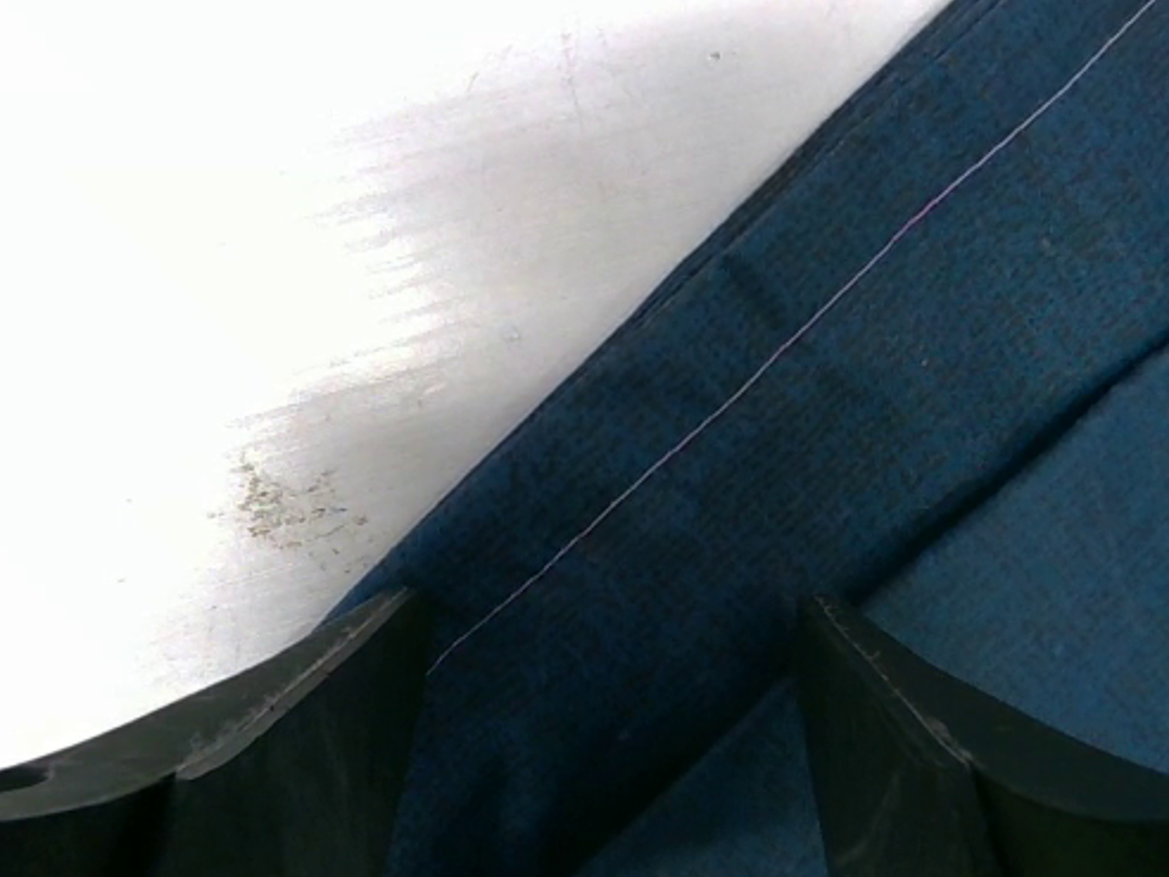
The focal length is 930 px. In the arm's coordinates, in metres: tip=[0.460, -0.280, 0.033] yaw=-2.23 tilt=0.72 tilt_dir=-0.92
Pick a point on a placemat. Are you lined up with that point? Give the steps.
Placemat: pixel (1037, 322)
Going straight down, the gripper lands at: (608, 608)
Gap right in the image ≈ 0.070 m
Gap up in the image ≈ 0.047 m
Image right, in the arm's axes = (cos(yaw), sin(yaw)) = (cos(-2.23), sin(-2.23)) = (-0.612, -0.790)
Image up, in the arm's axes = (-sin(yaw), cos(yaw)) = (0.790, -0.612)
Move = gap right × image right + gap up × image up = 0.070 × (-0.612, -0.790) + 0.047 × (0.790, -0.612) = (-0.006, -0.084) m
Goal = tip + move = (0.460, -0.280) + (-0.006, -0.084) = (0.454, -0.364) m
Length of the move = √((-0.006)² + (-0.084)²) = 0.084 m
Lined up (within 0.02 m)? 0.084 ≥ 0.02, so no
